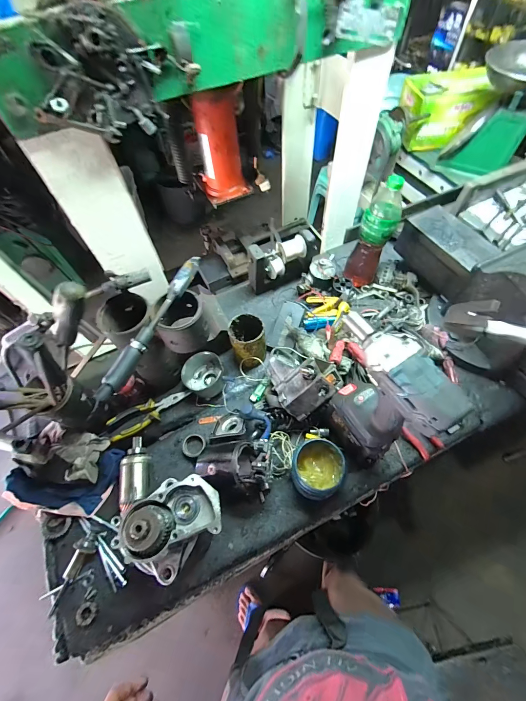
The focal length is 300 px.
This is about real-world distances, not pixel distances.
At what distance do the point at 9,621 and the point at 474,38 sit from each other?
300.4 centimetres

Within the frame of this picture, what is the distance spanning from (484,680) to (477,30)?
219.5 centimetres

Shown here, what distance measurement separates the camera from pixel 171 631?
108.0 centimetres

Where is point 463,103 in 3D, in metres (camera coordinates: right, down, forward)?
(0.731, -0.901, 1.096)

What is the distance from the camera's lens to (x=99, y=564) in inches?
20.99

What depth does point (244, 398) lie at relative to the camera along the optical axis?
0.68 meters

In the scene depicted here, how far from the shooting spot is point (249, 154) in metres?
0.88

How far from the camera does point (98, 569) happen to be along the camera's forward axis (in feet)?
1.74

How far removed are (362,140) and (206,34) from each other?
18.62 inches

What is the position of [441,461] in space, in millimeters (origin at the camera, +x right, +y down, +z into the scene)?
(820, 513, 1386)

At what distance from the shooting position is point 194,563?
1.753 feet

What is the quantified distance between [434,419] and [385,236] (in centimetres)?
50.3

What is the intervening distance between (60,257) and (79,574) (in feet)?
6.22

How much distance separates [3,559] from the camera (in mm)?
1287

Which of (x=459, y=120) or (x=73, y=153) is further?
(x=459, y=120)

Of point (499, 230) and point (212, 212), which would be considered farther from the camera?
point (212, 212)

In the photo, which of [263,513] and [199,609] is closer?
[263,513]

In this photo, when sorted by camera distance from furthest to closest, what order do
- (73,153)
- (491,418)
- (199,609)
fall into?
(199,609)
(491,418)
(73,153)

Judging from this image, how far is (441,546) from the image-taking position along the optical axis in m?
1.30

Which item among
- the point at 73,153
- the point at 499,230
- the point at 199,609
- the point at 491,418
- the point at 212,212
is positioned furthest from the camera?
the point at 212,212

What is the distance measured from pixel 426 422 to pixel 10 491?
0.68m

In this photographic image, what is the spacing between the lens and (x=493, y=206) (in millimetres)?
900

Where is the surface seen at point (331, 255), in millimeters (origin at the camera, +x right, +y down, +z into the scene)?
(188, -261, 828)
